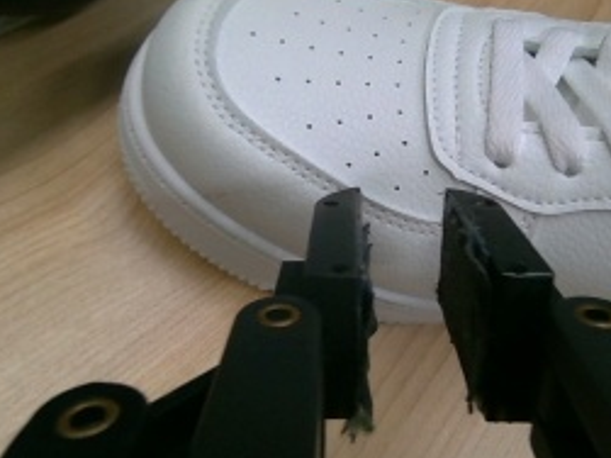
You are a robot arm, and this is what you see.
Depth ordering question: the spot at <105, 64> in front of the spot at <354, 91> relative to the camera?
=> No.
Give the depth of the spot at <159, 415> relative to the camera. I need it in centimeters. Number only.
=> 6.6
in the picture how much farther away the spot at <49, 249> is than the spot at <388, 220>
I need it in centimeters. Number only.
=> 4.0
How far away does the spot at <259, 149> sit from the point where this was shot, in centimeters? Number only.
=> 12.6
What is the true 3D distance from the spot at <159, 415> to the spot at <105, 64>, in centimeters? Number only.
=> 14.9
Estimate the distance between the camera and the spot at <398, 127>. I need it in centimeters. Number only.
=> 12.7
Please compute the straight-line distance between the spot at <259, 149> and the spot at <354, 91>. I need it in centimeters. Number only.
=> 2.8
